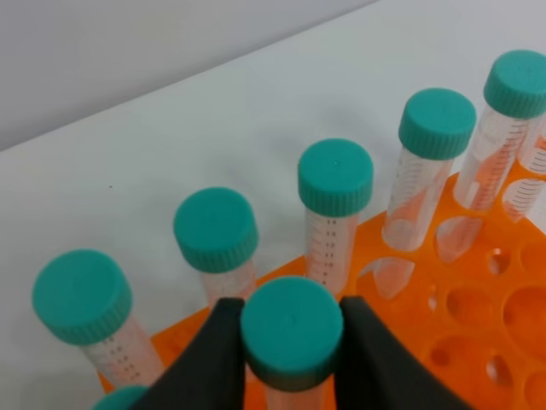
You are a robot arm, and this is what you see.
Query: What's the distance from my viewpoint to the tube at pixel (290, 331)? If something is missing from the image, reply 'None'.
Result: Estimated at 10.1 cm.
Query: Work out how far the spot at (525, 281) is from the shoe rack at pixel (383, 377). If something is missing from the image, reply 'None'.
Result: None
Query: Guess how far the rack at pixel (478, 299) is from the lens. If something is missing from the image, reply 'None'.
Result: Somewhere near 19.1 cm.
